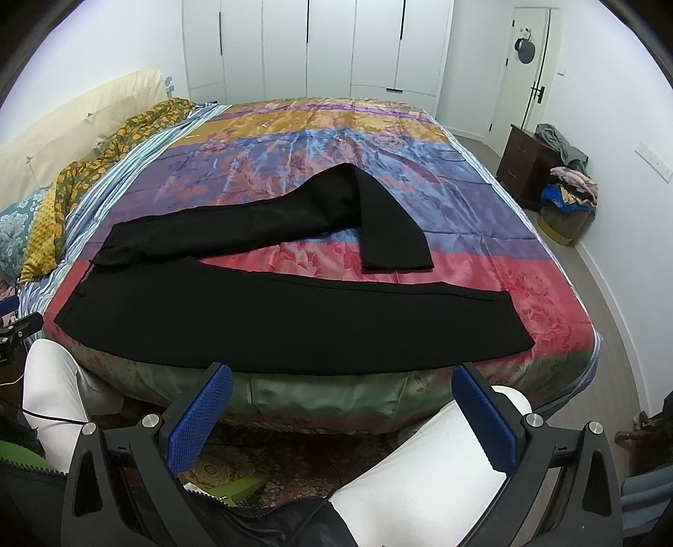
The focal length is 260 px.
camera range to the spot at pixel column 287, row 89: 174.9 centimeters
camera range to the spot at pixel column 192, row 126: 100.9 centimeters
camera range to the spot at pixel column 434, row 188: 59.9 centimeters
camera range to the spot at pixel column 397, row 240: 43.1 centimeters
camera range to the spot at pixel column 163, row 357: 29.2 centimeters
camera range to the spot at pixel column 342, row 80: 168.9 centimeters
